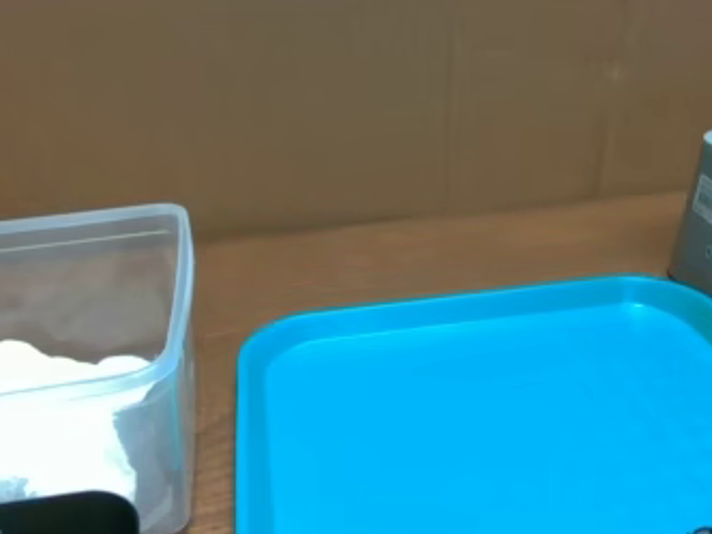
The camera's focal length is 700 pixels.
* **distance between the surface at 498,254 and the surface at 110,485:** 364 mm
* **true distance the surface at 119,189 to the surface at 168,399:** 367 mm
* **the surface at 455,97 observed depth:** 595 mm
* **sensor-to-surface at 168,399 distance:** 274 mm
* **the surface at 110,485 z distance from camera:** 284 mm
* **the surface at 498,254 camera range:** 560 mm
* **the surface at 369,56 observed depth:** 570 mm
